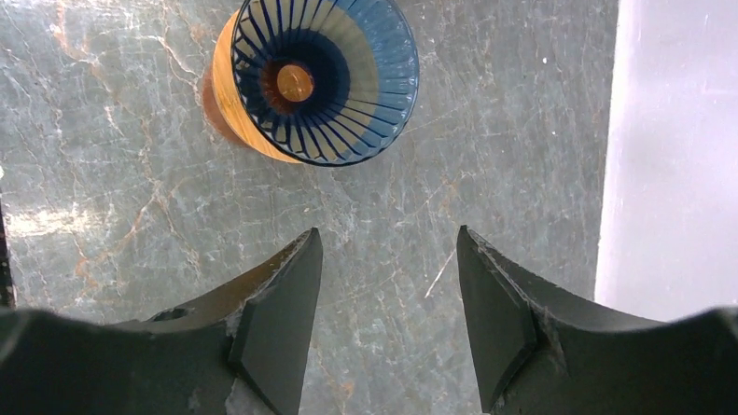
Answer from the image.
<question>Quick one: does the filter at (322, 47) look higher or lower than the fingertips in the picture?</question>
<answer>higher</answer>
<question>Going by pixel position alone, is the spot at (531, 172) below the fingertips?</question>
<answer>no</answer>
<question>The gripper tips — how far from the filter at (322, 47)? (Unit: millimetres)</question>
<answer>144 millimetres</answer>
